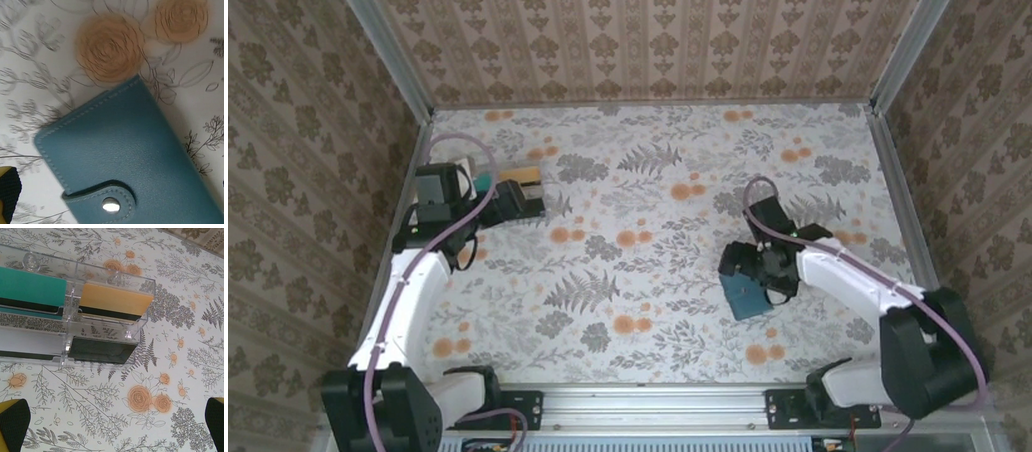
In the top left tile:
Pointing the fingers straight at the closed card holder at x=123, y=143 calls for a shift of 0.1 cm to the right and 0.2 cm up.
